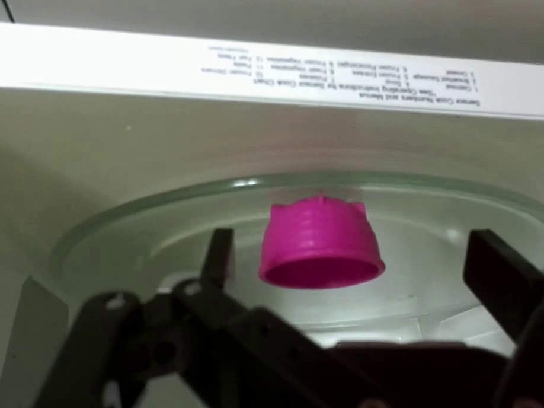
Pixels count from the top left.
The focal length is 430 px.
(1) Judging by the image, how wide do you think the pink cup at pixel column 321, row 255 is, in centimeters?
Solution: Looks like 5.3cm.
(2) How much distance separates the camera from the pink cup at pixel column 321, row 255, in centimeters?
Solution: Depth: 18.4cm.
